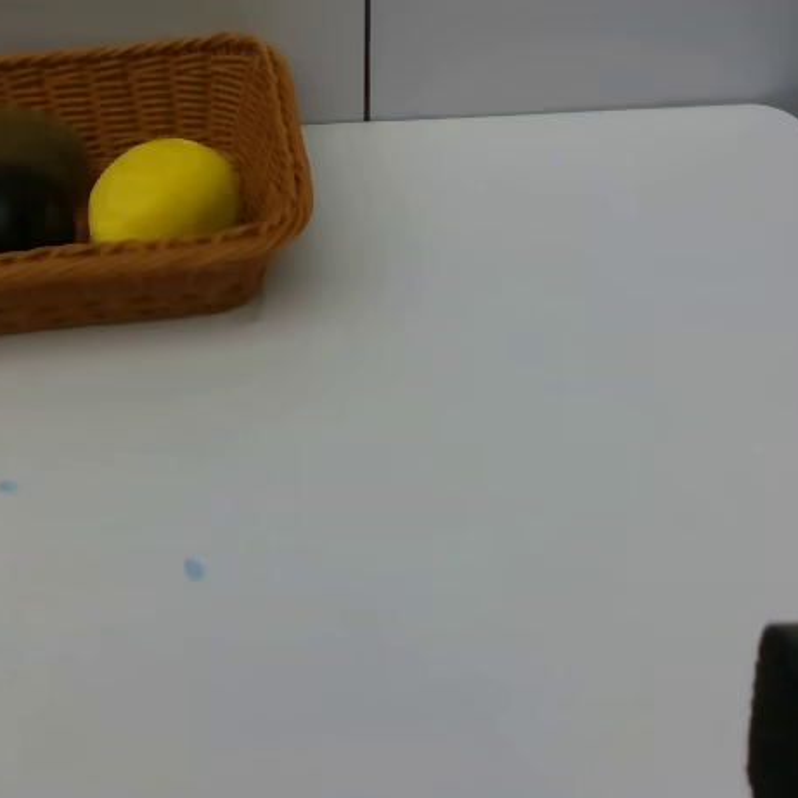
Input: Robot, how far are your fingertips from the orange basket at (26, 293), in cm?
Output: about 42.4 centimeters
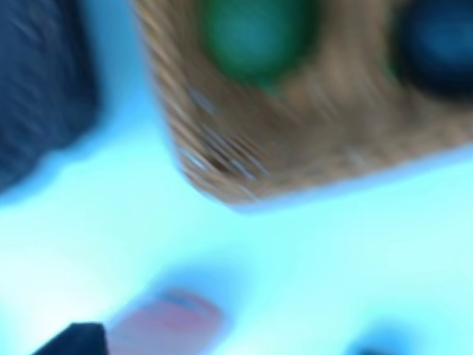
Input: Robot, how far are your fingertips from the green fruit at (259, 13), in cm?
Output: about 18.7 centimeters
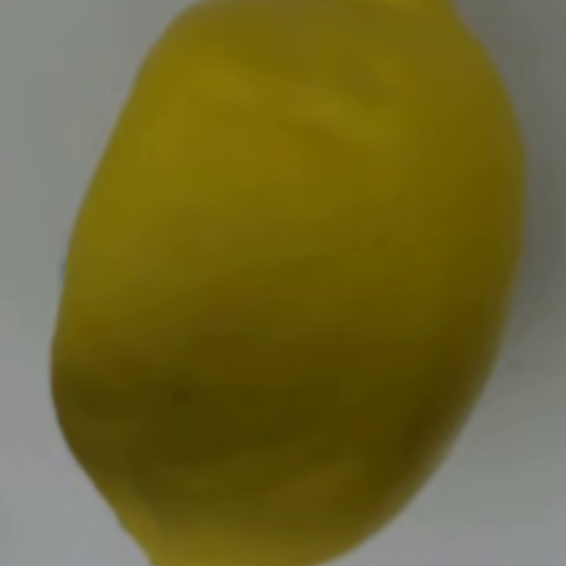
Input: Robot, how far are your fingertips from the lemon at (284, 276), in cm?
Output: about 2.6 centimeters
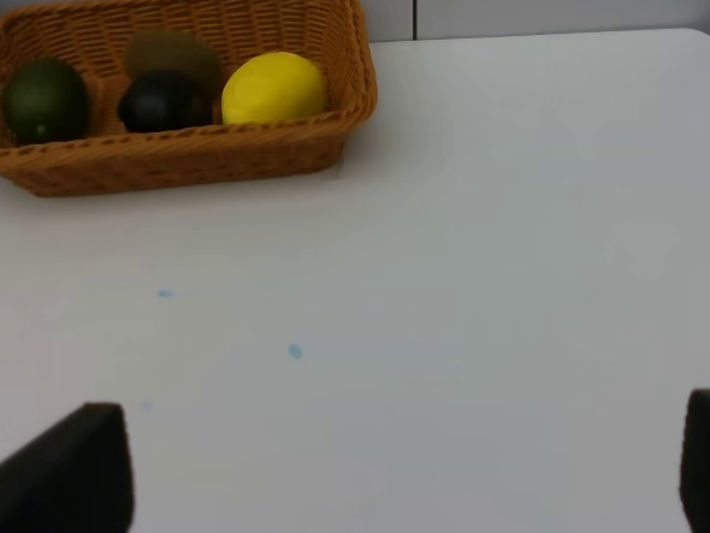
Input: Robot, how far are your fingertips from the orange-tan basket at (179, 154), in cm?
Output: about 40.5 centimeters
